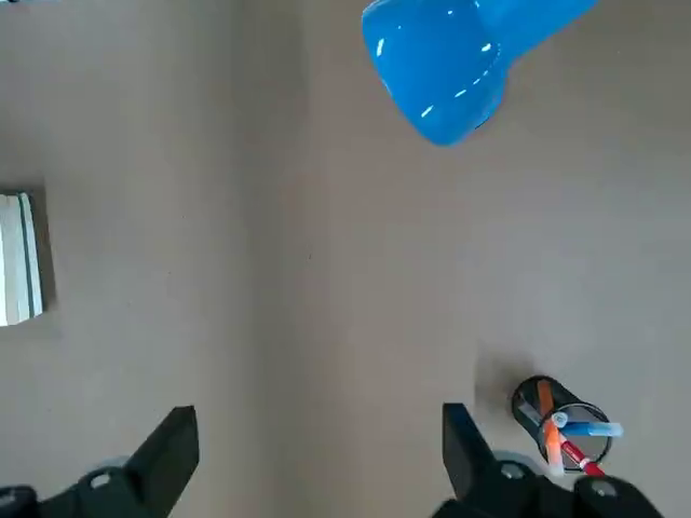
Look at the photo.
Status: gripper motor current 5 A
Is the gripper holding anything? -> No, it's empty.
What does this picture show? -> A robot's view of a plain greyish-beige surface with a glossy blue object at the top, a stack of pale, flat layers at the left edge, a dark holder of markers at the lower right, and black gripper fingers at the bottom.
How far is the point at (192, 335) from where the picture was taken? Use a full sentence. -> The camera is separated from the point at (192, 335) by 0.588 meters.
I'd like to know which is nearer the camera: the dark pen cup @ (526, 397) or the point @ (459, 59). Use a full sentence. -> Weighing the dark pen cup @ (526, 397) against the point @ (459, 59) for camera distance, the nearer is the point @ (459, 59).
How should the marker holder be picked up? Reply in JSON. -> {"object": "marker holder", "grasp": "grip the sides of the holder gently", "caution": "keep it upright so the markers don't fall out"}
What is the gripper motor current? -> The gripper motor current is 5 A.
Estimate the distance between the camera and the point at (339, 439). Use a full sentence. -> By my estimate, the point at (339, 439) is 0.600 meters from the camera.
